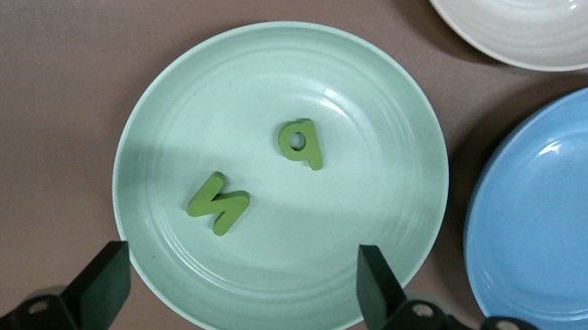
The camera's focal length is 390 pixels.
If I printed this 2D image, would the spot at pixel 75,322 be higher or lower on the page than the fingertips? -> The spot at pixel 75,322 is lower in the 2D image.
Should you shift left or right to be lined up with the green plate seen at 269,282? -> That's right.
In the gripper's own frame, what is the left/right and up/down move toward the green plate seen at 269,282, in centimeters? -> Move the gripper 1.0 cm to the right and 5.6 cm down.
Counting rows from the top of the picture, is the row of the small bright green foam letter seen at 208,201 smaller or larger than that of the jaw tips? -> The row number is smaller for the small bright green foam letter seen at 208,201.
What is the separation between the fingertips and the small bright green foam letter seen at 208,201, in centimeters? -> Close to 8.1 cm.
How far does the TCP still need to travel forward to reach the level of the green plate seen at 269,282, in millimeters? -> That'd be 89 mm.
